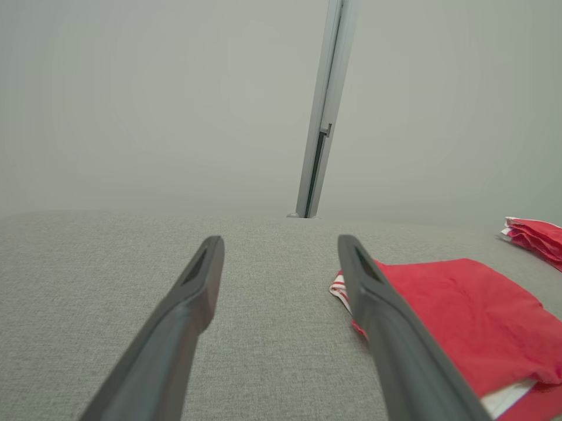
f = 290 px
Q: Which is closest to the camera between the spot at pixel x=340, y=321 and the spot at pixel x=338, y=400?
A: Pretty sure it's the spot at pixel x=338, y=400.
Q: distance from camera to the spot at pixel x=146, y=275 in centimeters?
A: 30.6 cm from the camera.
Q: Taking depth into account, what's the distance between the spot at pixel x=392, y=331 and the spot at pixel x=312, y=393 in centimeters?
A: They're about 17.7 cm apart.
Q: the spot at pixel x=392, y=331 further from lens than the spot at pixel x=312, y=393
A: No.
